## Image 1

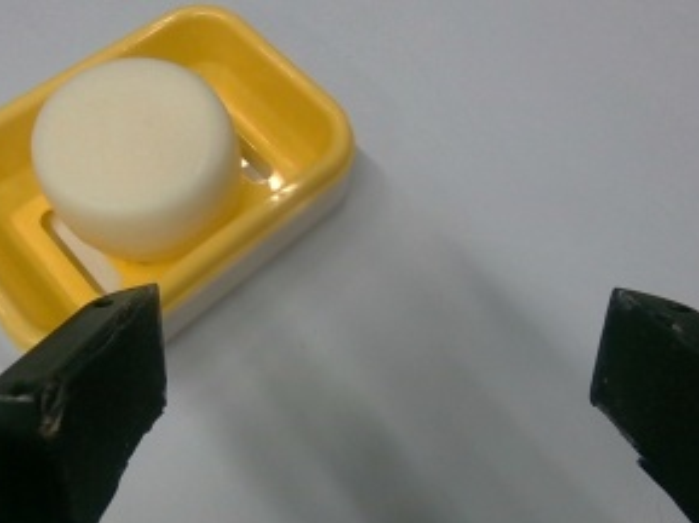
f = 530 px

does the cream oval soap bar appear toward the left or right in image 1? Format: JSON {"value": "left"}
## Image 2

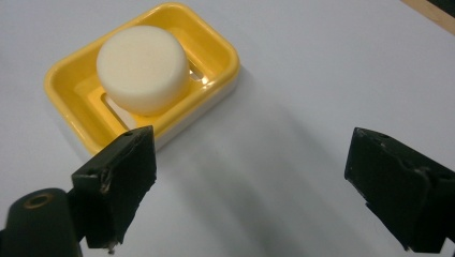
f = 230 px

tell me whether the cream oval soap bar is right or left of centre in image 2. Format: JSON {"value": "left"}
